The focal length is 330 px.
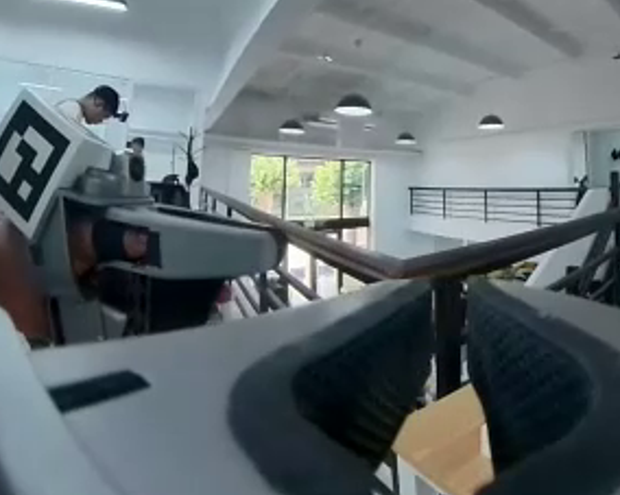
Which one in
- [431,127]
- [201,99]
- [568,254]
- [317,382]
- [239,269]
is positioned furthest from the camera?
[431,127]

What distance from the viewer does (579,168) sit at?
470.7 cm

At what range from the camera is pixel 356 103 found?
4.130 m

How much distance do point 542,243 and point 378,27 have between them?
439.6 cm

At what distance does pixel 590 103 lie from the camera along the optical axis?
4.096 m

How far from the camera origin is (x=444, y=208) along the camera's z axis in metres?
6.738

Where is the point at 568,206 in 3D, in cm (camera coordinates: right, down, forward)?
(481.9, -45.7, 504.7)

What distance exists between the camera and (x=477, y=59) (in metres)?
4.513

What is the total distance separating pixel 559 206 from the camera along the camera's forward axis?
516.1cm

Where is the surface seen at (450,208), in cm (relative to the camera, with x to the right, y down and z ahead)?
(291.6, -71.9, 664.0)

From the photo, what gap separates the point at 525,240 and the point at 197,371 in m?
1.086

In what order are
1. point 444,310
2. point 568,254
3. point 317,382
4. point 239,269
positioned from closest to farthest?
point 317,382, point 239,269, point 444,310, point 568,254

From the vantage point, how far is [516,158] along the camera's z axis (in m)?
5.472

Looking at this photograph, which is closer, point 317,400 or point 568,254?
point 317,400

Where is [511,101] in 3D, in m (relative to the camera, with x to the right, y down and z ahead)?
(3.942, -2.786, 5.270)

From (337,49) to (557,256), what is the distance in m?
4.882

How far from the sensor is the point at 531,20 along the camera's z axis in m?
3.150

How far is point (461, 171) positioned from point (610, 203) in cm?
312.0

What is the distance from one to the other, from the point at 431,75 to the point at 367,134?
1.986m

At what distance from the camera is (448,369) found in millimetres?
861

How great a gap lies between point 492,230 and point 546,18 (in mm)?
4357

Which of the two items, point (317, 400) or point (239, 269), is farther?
point (239, 269)
